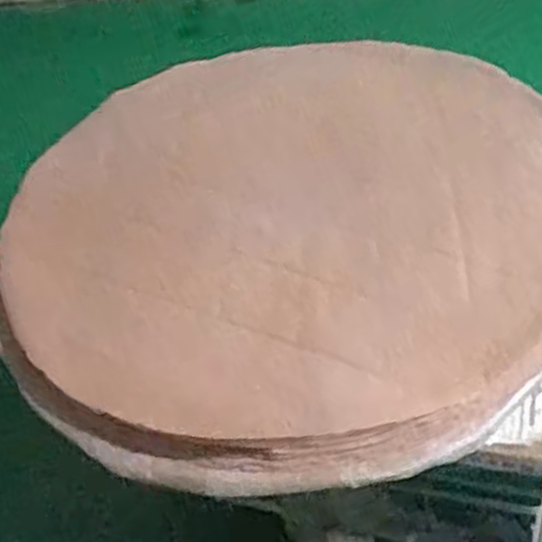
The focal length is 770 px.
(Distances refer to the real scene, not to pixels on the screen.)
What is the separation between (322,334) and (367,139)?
0.260 meters

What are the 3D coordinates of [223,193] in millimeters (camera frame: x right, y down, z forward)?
(-45, -75, 746)

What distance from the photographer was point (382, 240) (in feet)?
2.191

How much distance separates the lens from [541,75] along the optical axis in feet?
5.377

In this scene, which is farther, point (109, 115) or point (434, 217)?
point (109, 115)

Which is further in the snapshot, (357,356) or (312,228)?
(312,228)

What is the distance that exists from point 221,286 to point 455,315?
192 millimetres

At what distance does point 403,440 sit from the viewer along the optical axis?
55.0 centimetres

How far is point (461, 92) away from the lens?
2.629 ft

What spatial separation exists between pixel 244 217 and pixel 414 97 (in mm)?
236

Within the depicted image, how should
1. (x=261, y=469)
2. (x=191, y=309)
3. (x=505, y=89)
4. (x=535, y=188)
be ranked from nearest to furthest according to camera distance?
(x=261, y=469), (x=191, y=309), (x=535, y=188), (x=505, y=89)

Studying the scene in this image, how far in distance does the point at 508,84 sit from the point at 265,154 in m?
0.267

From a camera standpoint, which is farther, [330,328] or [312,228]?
[312,228]

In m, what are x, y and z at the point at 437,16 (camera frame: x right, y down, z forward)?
(0.338, -0.517, 1.549)

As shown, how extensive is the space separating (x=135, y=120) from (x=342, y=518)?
450 mm

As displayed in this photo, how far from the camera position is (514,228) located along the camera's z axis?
0.681m

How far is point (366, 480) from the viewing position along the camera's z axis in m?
0.558

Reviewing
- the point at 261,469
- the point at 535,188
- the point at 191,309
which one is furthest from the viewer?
the point at 535,188

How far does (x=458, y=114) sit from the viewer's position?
787mm

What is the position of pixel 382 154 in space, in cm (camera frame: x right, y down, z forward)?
(11.0, -11.5, 75.9)

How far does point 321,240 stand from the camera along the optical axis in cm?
67.0

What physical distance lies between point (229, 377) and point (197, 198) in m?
0.238

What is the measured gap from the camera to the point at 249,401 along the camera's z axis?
556mm
